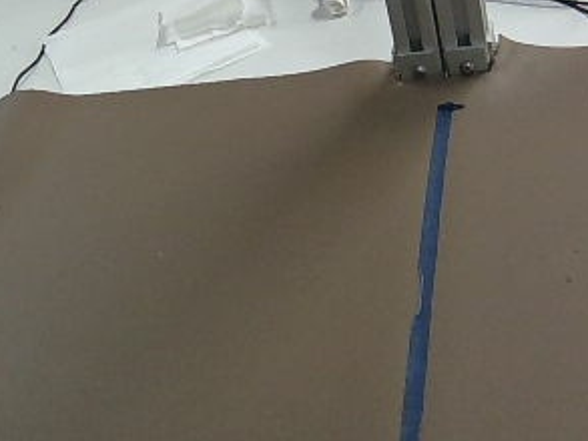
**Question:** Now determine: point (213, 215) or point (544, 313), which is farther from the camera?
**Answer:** Point (213, 215).

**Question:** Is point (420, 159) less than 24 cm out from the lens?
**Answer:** No

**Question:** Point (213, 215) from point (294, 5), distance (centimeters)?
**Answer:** The distance is about 45.2 cm.

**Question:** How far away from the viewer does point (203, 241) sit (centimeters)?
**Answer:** That's 58.7 cm.

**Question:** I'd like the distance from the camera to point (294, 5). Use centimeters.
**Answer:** 99.0 cm from the camera.

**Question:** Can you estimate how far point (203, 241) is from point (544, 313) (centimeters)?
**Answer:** 21.3 cm

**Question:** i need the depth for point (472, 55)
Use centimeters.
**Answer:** About 62.4 cm from the camera.

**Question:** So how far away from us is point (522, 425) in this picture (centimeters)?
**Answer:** 44.2 cm from the camera.

